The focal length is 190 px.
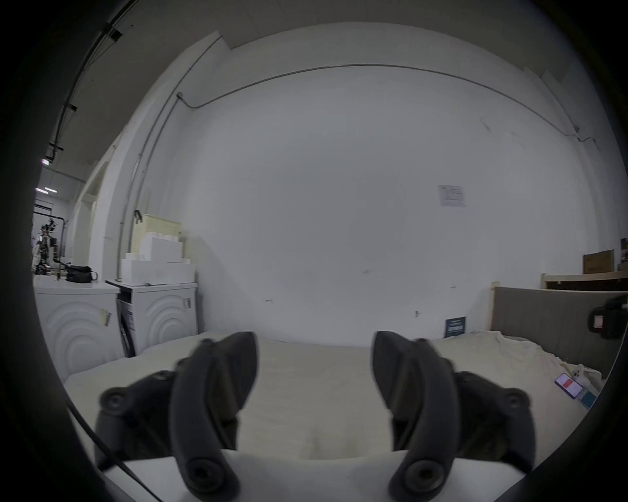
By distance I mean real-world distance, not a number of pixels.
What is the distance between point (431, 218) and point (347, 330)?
92.4cm

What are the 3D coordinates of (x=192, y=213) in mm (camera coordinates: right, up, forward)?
(-1129, 353, 1461)

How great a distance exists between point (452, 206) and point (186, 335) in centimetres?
211.2

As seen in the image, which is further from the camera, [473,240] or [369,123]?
[369,123]

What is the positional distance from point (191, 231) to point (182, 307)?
718mm

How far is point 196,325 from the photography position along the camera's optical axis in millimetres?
1169

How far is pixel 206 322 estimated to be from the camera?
130.2 cm

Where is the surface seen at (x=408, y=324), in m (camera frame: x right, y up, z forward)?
(0.598, -0.463, 1.029)

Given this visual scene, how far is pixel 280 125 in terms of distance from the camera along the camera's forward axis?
4.526 ft

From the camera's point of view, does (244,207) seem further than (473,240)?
Yes

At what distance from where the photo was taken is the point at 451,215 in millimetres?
1039

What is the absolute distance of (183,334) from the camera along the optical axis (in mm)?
1024

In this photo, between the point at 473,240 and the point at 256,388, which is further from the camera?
the point at 473,240

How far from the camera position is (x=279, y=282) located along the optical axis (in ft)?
4.003

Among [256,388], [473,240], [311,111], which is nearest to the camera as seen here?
[256,388]

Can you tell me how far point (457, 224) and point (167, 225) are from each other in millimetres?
2156

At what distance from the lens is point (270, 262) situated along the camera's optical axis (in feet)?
4.102

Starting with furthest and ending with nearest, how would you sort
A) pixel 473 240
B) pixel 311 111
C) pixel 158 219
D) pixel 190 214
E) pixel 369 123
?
pixel 190 214 > pixel 311 111 > pixel 369 123 > pixel 158 219 > pixel 473 240

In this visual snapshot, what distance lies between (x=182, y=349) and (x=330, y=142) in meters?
1.687

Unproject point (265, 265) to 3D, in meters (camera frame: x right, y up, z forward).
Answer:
(-0.341, -0.095, 1.255)

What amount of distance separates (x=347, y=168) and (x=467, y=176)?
0.954m

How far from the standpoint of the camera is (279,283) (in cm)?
121.9

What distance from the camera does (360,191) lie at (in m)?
1.184
